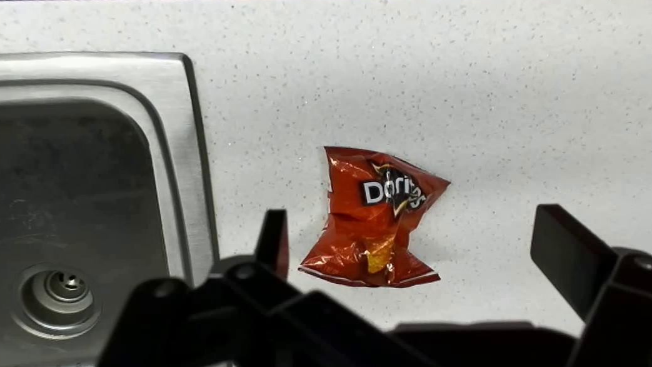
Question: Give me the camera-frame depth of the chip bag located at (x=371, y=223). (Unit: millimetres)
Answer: That's 416 mm.

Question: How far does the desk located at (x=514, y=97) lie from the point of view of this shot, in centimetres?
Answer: I'd estimate 44.0 cm.

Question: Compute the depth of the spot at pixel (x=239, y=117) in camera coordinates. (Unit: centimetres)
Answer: It's 40.7 cm away.

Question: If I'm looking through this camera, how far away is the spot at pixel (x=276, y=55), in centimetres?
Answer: I'd estimate 39.1 cm.

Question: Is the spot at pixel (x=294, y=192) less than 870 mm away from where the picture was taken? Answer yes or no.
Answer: Yes.

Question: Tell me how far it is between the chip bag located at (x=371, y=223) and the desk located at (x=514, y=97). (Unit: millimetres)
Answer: Best guess: 186 mm.

